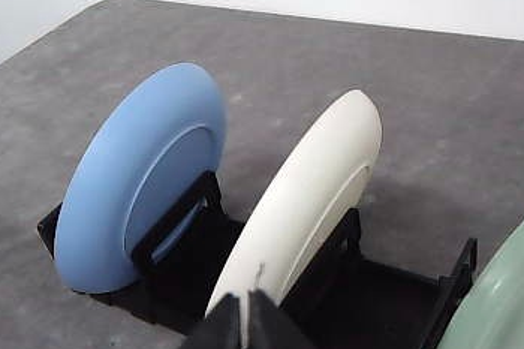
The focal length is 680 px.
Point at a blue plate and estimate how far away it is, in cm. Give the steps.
Pixel: (163, 135)
Edge pixels: (63, 279), (209, 77)
Apparent span = √((209 - 63)² + (279 - 77)²) = 249 px
True span ≈ 18.5 cm
Depth = focal length × true span / apparent span = 680 × 18.5 / 249 = 50.5 cm
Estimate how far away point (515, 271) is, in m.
0.451
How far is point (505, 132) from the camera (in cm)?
64.0
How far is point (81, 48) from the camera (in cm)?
99.9
